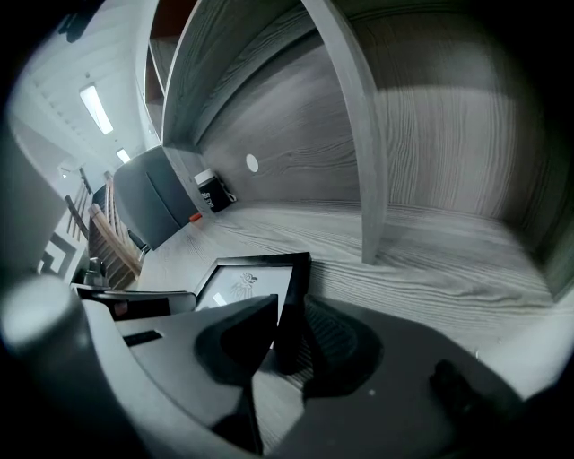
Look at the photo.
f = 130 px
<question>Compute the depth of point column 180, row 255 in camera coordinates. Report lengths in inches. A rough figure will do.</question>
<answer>12 inches.</answer>
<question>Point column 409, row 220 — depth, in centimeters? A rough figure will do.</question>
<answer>15 centimeters.</answer>
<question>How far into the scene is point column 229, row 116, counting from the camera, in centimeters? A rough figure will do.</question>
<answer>26 centimeters.</answer>
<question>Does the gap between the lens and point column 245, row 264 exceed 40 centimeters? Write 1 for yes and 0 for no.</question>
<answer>0</answer>
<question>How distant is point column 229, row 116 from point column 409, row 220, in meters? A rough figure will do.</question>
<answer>0.43 meters.</answer>
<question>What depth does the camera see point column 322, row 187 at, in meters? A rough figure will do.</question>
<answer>0.25 meters.</answer>
